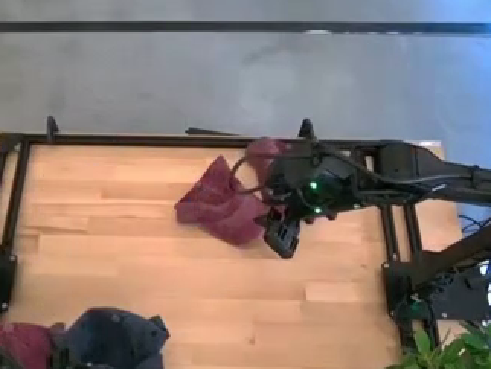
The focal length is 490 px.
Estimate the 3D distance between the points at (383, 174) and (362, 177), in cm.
2.6
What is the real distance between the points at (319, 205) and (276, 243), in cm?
8.2
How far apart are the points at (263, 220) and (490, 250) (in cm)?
36.6
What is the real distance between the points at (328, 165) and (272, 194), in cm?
10.9
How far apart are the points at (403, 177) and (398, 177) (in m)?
0.005
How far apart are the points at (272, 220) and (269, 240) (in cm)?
3.3
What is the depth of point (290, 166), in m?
0.645
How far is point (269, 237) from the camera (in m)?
0.703
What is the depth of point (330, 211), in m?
0.698
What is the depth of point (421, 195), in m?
0.617
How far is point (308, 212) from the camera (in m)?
0.721
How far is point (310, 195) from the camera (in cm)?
69.5
